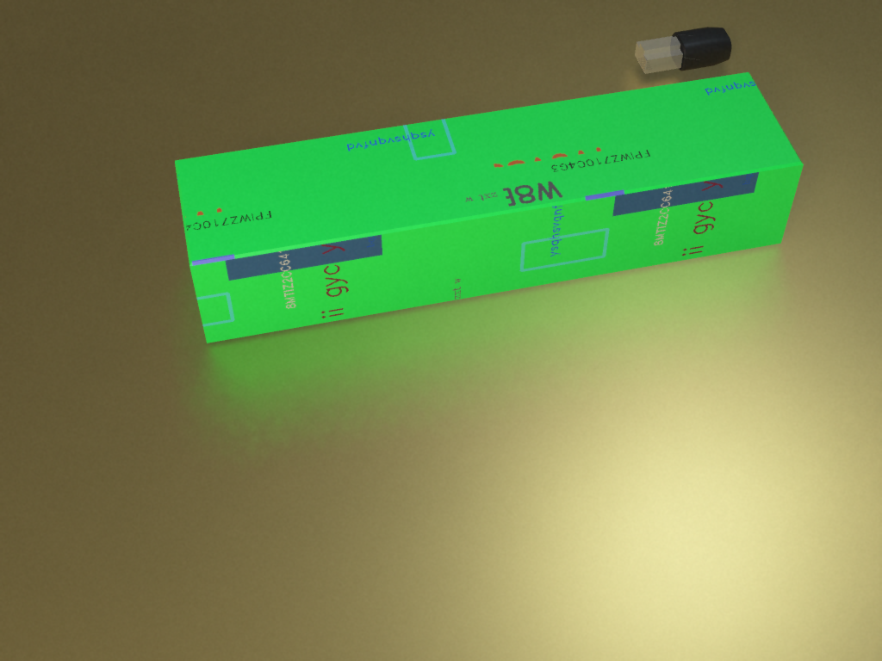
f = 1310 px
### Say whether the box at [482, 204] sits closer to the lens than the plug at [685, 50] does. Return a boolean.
True

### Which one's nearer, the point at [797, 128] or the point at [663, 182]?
The point at [663, 182]

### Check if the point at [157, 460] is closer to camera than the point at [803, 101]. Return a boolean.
True

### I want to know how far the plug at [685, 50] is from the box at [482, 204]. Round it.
5 inches

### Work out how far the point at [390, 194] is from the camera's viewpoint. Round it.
16 inches

